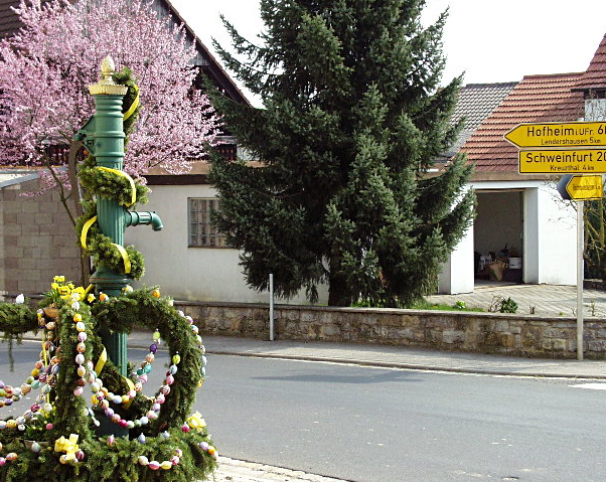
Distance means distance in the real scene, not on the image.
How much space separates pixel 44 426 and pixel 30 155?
15.8 meters

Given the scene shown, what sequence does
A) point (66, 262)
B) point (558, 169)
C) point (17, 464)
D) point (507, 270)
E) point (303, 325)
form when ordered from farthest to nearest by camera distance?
point (507, 270)
point (66, 262)
point (303, 325)
point (558, 169)
point (17, 464)

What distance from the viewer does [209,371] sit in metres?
13.9

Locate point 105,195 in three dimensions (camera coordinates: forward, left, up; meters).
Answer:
(6.55, 1.35, 0.31)

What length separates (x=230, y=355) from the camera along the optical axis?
52.0 feet

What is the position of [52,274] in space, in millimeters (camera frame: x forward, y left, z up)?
(23212, 6062, -805)

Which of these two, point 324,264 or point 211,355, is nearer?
point 211,355

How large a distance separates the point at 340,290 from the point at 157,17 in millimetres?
14822

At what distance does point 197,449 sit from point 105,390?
29.7 inches

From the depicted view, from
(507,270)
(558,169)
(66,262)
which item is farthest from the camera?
(507,270)

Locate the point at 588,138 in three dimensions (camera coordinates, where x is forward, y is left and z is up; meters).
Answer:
(14.46, -4.30, 1.55)

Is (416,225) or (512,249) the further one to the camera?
(512,249)

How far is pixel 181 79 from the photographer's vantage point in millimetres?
24398

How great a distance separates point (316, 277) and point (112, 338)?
36.8 feet

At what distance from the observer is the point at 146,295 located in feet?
20.9

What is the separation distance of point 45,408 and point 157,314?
0.96m

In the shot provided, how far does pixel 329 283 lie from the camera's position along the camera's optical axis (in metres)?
18.2

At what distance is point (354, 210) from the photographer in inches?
680

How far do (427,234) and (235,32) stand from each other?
5.30m

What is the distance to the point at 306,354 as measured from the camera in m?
15.6

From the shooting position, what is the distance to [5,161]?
22.6 metres

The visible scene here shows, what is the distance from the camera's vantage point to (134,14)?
26184 mm

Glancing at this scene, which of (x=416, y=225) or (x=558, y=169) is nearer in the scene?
(x=558, y=169)
